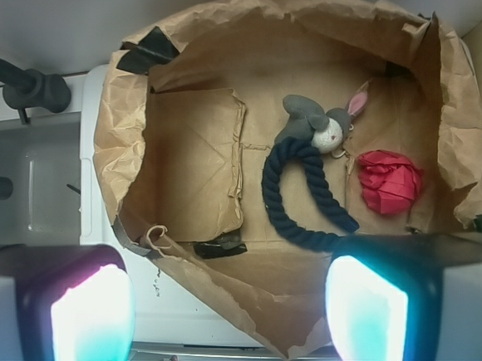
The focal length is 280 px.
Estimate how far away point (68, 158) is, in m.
0.38
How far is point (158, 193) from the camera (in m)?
0.28
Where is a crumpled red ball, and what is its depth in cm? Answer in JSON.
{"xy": [390, 182], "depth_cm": 21.1}
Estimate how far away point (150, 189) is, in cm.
26.7
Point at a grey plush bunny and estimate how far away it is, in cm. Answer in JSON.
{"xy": [318, 121], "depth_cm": 22.4}
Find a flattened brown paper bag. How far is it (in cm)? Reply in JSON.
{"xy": [189, 162], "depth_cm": 27.7}
